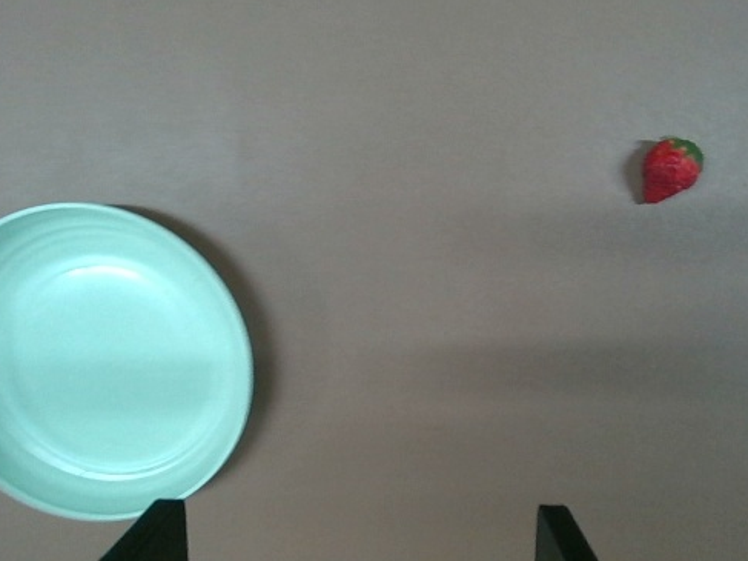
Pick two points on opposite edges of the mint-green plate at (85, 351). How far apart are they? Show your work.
True size ≈ 19.7 cm
Edges: (86, 205), (86, 518)
Size in pixels = 518 − 205 = 313 px
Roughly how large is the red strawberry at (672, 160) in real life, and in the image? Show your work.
True size ≈ 3.3 cm
Edges: (672, 137), (672, 195)
Size in pixels = 195 − 137 = 58 px
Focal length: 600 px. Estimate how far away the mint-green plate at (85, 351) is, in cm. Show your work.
Depth = focal length × true size / size in pixels = 600 × 19.7 / 313 = 37.8 cm
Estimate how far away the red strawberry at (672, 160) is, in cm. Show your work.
Depth = focal length × true size / size in pixels = 600 × 3.3 / 58 = 34.1 cm
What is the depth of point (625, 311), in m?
0.37
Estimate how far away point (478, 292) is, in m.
0.37
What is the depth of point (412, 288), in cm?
37.2
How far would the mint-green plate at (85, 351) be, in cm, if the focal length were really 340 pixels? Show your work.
Depth = focal length × true size / size in pixels = 340 × 19.7 / 313 = 21.4 cm
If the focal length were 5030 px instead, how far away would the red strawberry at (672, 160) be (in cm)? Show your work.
Depth = focal length × true size / size in pixels = 5030 × 3.3 / 58 = 286.2 cm
